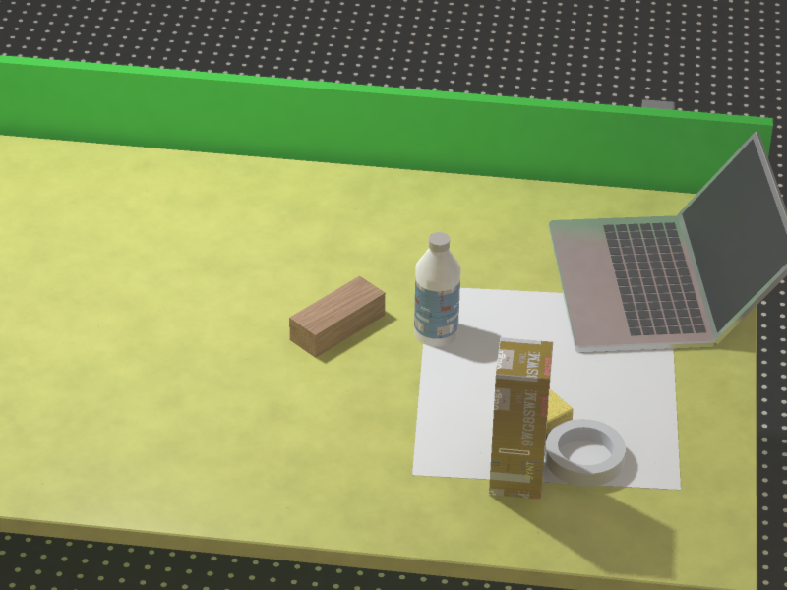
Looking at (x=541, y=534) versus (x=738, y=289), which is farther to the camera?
(x=738, y=289)

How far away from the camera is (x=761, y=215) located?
3.250 m

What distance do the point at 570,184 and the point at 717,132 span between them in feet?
0.813

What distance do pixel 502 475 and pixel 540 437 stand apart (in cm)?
8.8

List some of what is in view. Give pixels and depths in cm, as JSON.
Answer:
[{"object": "bottle", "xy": [437, 293], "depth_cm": 315.5}, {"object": "laptop", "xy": [676, 264], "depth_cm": 335.4}]

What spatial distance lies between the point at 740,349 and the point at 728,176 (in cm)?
29.8

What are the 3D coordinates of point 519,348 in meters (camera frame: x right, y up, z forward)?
(0.164, -0.069, 2.887)

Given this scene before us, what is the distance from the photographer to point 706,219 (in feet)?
11.062

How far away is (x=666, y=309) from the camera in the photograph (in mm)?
3272

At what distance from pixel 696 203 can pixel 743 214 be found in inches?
5.32

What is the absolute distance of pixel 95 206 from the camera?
3469 mm

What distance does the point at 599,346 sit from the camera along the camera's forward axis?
3207 millimetres

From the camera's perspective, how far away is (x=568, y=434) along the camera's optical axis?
3053mm

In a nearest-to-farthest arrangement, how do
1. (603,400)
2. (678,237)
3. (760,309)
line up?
(603,400) → (678,237) → (760,309)

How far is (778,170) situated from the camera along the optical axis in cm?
476.8

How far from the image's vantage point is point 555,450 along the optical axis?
301.6 cm

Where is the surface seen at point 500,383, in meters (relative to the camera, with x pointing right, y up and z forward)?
(0.137, -0.113, 2.855)

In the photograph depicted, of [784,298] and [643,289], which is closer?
[643,289]
